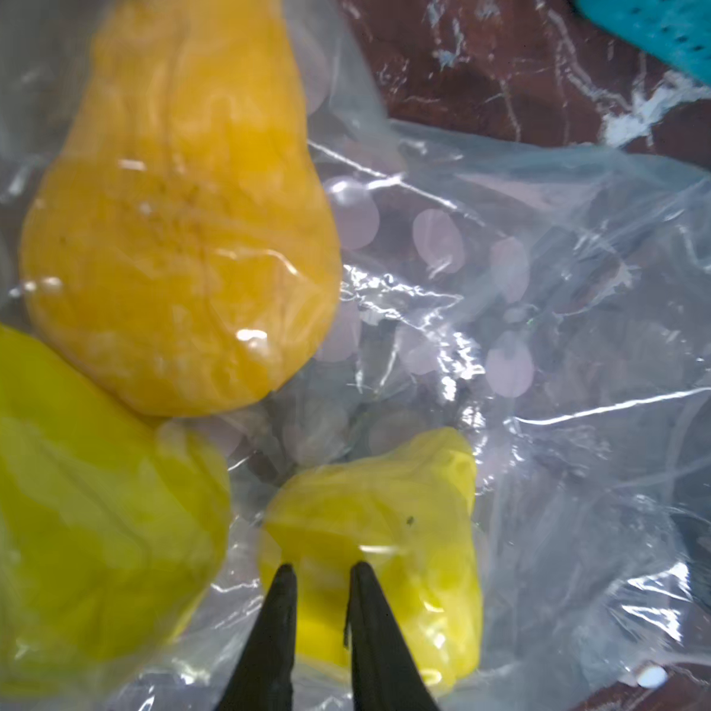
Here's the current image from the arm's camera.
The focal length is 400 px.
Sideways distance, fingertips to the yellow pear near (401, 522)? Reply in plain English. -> From here, 2.1 cm right.
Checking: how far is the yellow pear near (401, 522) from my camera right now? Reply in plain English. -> 10.6 cm.
